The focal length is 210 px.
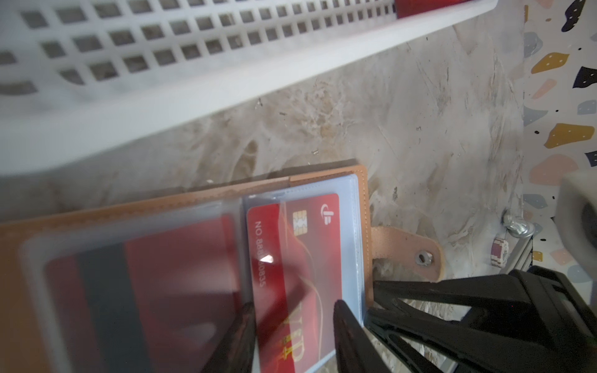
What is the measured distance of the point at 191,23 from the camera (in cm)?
7.8

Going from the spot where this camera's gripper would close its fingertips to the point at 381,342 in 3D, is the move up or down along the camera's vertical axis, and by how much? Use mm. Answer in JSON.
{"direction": "down", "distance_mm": 36}

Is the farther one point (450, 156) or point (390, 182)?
point (450, 156)

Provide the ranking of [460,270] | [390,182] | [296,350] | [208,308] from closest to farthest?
1. [208,308]
2. [296,350]
3. [390,182]
4. [460,270]

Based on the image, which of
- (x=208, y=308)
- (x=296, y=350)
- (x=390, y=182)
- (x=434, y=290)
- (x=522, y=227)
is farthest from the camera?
(x=522, y=227)

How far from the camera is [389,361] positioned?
0.560ft

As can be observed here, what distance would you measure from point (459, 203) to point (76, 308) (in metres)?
0.30

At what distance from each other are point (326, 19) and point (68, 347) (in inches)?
6.39

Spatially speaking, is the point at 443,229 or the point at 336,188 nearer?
the point at 336,188

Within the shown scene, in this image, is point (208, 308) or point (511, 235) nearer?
point (208, 308)

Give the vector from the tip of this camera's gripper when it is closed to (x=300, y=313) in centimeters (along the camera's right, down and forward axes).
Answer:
(0.3, 0.5, 0.9)

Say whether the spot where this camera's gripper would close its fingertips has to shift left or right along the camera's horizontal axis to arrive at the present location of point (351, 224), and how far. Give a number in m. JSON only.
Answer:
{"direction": "right", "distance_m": 0.033}

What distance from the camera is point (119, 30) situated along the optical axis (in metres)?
0.07

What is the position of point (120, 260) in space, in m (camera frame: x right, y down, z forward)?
(-0.056, 0.020, 0.067)

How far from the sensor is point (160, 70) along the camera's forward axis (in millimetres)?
74

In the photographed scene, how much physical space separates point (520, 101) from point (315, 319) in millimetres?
464

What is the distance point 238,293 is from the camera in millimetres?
88

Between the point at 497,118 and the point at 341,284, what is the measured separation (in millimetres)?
327

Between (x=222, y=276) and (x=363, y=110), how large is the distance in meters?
0.12

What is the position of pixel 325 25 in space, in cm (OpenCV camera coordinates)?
(1.6, -8.4, 11.2)

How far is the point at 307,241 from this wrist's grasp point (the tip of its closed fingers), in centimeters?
3.0

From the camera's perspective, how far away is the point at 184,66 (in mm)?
78

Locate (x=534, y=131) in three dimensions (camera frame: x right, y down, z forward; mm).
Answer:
(458, -112, 401)

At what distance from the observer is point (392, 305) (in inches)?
5.70

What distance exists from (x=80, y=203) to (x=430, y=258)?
0.15 m

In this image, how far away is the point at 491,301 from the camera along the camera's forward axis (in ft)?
0.38

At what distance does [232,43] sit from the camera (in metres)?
0.09
